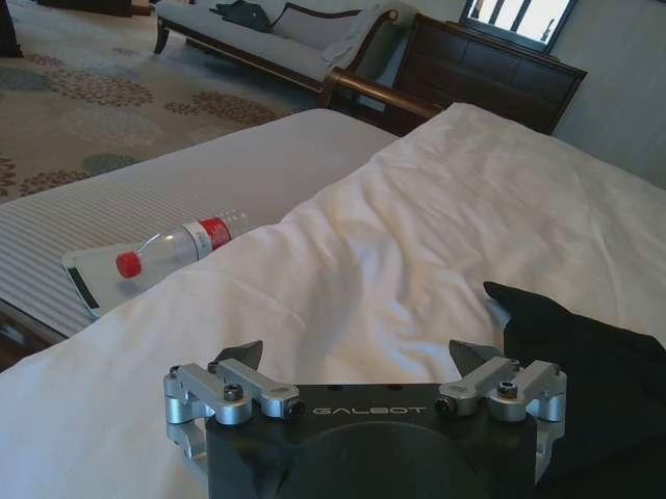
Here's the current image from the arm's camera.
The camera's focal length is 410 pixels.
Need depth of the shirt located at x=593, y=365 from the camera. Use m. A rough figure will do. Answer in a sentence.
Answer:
The depth of the shirt located at x=593, y=365 is 0.34 m.
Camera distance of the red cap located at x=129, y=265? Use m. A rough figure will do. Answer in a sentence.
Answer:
The z-distance from the camera to the red cap located at x=129, y=265 is 0.51 m.
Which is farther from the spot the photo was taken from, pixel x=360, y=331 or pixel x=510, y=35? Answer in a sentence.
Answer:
Of pixel x=360, y=331 and pixel x=510, y=35, the more distant from the viewpoint is pixel x=510, y=35.
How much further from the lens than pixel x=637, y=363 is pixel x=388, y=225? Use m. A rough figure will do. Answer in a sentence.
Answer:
The range offset of pixel x=388, y=225 beyond pixel x=637, y=363 is 0.16 m.
